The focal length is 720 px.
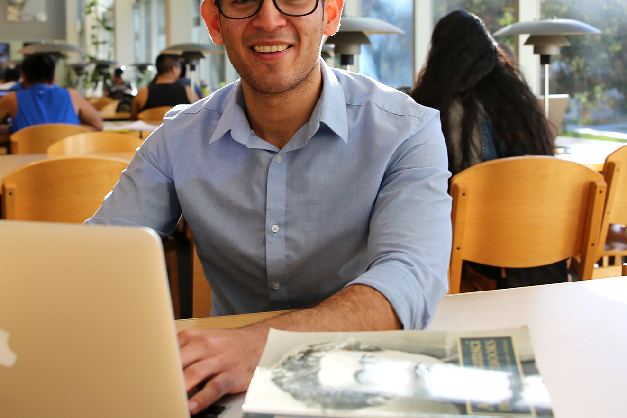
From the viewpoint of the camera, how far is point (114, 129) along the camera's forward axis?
4727 mm

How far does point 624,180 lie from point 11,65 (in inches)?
444

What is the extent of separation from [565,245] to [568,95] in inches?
93.2

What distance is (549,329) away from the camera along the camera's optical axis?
98 centimetres

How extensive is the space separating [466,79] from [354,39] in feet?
4.30

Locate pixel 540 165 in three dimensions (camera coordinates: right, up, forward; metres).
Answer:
(0.61, 0.12, 1.99)

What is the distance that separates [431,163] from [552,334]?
329 mm

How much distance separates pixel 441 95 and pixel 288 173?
1290 millimetres

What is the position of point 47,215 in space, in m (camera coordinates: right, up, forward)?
(-0.85, -0.02, 2.25)

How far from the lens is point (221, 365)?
73 centimetres

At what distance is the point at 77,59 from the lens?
54.0 feet

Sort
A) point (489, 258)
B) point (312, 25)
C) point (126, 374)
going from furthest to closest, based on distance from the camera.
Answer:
point (489, 258) → point (312, 25) → point (126, 374)

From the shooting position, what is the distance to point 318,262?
120 centimetres

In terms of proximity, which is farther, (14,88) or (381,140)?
(14,88)

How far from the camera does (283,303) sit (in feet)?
4.02

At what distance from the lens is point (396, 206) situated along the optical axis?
1.09m

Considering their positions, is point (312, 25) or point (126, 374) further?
point (312, 25)

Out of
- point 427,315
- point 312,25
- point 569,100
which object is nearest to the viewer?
point 427,315

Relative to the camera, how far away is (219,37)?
121 cm

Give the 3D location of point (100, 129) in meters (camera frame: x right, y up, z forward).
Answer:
(-1.48, 0.55, 4.89)

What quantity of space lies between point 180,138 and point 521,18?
11.3ft

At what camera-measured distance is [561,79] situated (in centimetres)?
424

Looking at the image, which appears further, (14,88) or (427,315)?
(14,88)
